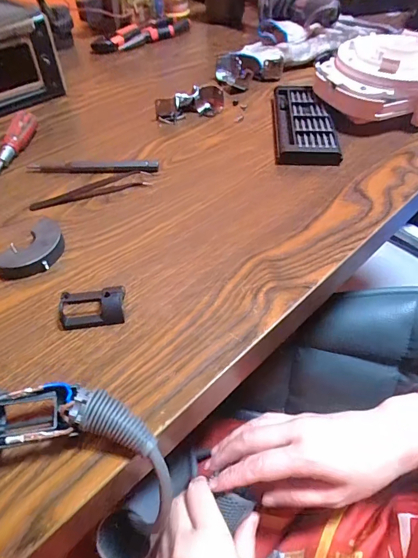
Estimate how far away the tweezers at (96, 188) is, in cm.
37.8
